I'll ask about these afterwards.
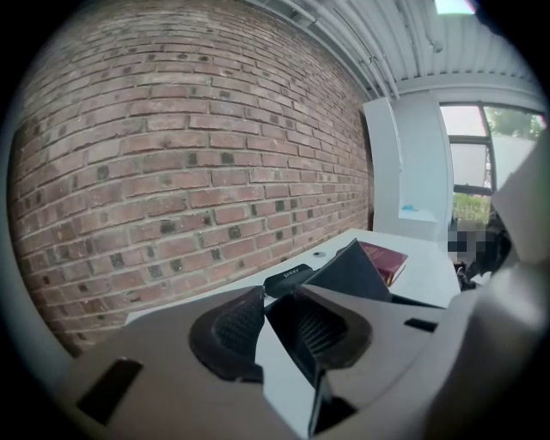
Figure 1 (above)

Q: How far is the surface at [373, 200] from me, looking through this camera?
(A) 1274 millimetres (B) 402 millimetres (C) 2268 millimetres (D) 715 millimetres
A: A
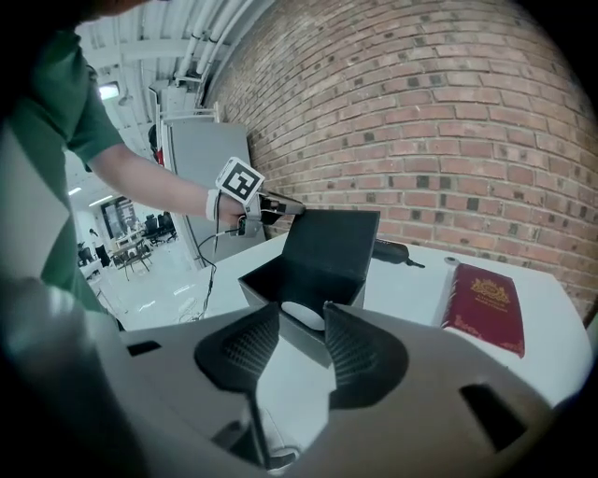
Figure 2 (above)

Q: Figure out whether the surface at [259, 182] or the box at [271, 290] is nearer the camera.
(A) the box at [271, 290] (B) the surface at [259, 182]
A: B
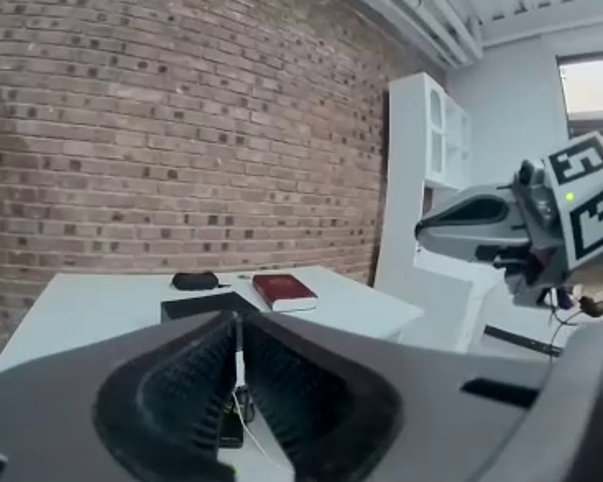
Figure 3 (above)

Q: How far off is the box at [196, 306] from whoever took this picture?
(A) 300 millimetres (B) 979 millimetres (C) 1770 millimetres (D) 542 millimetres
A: D
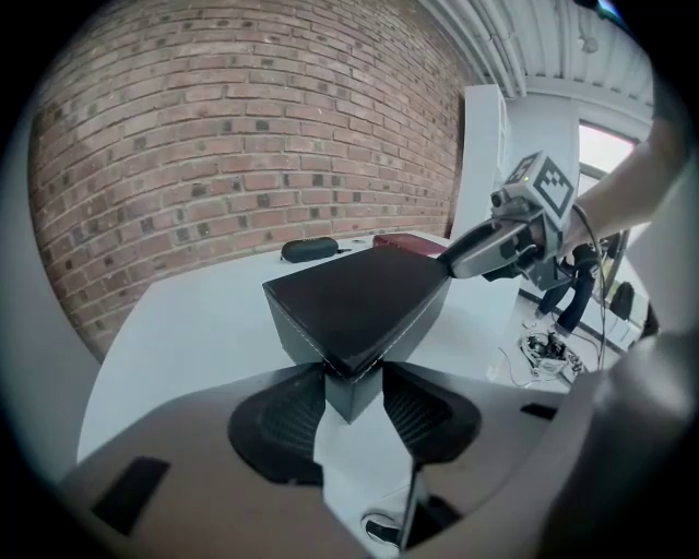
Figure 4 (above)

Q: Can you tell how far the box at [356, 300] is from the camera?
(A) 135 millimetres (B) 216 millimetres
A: A
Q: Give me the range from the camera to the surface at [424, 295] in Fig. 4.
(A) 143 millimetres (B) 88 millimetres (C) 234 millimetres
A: A
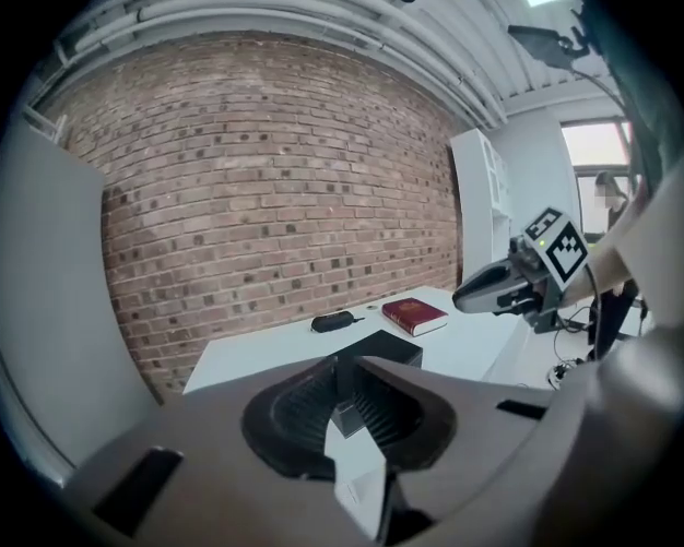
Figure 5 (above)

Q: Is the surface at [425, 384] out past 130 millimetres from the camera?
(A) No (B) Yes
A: A
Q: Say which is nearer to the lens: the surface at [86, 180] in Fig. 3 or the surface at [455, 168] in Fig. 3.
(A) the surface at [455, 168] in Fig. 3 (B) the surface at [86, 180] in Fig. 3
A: B
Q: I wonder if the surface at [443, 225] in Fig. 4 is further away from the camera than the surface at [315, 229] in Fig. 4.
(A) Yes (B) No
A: A
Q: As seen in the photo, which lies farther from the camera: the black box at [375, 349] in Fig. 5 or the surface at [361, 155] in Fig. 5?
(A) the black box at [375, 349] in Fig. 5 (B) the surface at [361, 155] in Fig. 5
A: B
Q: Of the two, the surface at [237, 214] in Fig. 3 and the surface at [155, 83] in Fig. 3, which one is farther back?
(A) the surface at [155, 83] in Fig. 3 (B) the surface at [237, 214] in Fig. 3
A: B
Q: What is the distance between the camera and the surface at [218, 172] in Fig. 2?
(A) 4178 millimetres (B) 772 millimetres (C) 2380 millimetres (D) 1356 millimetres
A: B
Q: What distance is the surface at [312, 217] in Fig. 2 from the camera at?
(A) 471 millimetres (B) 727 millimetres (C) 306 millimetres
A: C
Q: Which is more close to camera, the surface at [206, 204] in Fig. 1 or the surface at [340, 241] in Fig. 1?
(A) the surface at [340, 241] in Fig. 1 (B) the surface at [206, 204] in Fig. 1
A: B
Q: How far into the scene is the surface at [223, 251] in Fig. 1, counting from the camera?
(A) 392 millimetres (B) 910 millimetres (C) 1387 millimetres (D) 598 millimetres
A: A
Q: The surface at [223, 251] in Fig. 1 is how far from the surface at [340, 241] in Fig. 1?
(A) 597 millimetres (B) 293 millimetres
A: A
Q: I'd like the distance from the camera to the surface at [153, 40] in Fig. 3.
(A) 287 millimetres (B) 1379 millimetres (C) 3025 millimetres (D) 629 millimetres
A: D
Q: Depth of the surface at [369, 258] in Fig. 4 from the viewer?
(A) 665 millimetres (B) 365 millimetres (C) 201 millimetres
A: C
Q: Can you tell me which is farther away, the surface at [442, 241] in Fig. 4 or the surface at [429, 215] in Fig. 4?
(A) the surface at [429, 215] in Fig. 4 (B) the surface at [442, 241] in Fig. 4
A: A
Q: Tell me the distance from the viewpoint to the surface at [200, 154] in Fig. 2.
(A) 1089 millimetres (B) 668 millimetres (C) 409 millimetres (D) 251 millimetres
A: B
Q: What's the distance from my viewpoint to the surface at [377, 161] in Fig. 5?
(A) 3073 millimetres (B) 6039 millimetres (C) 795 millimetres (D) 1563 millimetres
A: C
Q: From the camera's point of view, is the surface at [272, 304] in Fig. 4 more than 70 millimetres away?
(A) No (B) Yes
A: B
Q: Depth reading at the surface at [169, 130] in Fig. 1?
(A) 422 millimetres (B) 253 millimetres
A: B
